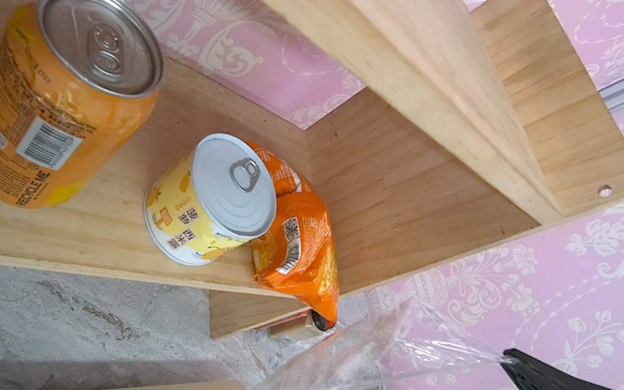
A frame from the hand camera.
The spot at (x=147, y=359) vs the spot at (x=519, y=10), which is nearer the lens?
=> The spot at (x=519, y=10).
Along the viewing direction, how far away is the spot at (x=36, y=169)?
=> 7.2 inches.
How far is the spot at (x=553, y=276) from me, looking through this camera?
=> 28.0 inches.
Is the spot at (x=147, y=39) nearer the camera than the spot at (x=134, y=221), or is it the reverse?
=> The spot at (x=147, y=39).
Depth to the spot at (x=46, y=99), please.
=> 6.0 inches.
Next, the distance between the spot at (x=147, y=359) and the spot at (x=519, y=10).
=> 20.1 inches.
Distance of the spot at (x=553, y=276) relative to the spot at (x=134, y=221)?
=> 28.1 inches.
